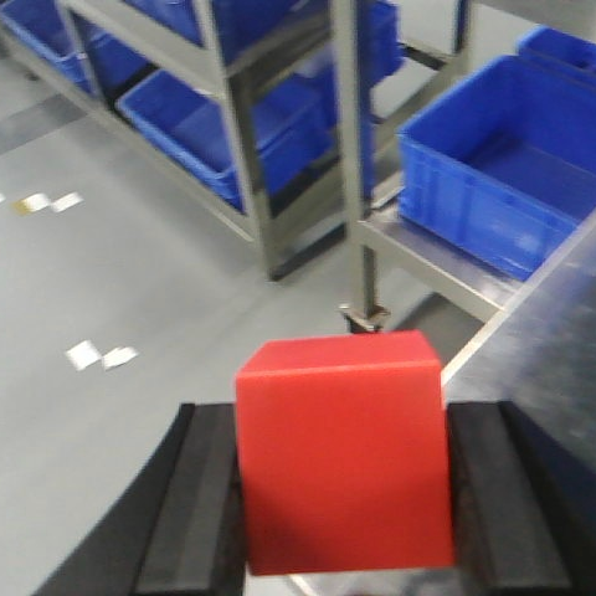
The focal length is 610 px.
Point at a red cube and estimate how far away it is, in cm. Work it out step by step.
Position in the image: (342, 421)
Edge pixels: (336, 337), (350, 569)
Apparent span = sqrt((350 - 336)^2 + (569 - 337)^2) = 232 px
Actual span ≈ 4.1 cm
Depth = focal length * actual span / apparent span = 610 * 4.1 / 232 = 10.8 cm
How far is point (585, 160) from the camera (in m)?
1.132
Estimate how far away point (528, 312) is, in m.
0.426
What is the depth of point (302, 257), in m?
1.543
